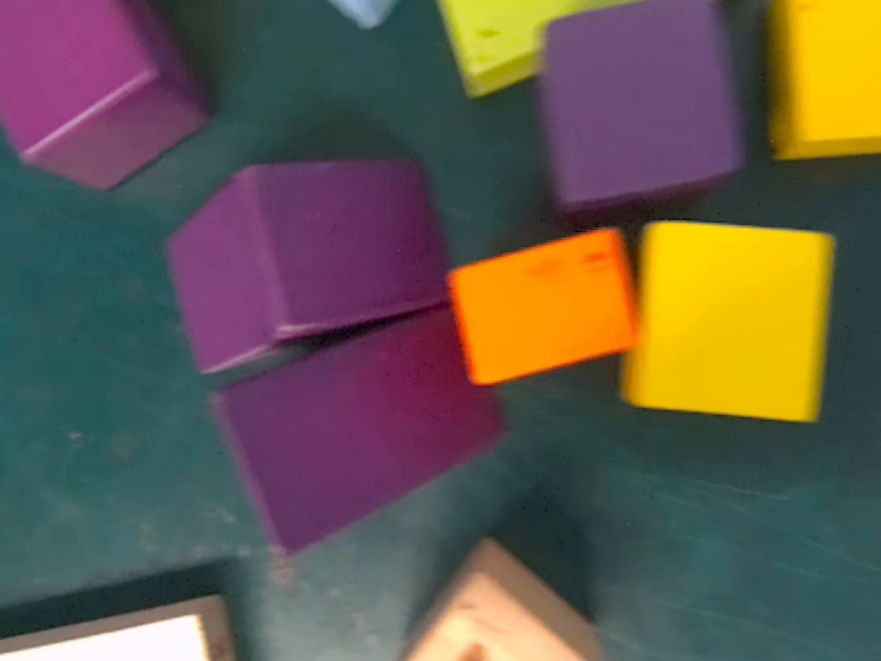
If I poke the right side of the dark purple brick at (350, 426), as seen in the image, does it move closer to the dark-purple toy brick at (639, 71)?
no
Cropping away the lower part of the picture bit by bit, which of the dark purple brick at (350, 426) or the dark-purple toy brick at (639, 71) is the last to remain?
the dark-purple toy brick
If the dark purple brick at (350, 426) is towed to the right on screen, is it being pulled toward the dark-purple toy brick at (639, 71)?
yes
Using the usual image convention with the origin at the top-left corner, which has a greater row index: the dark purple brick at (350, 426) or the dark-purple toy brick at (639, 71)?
the dark purple brick
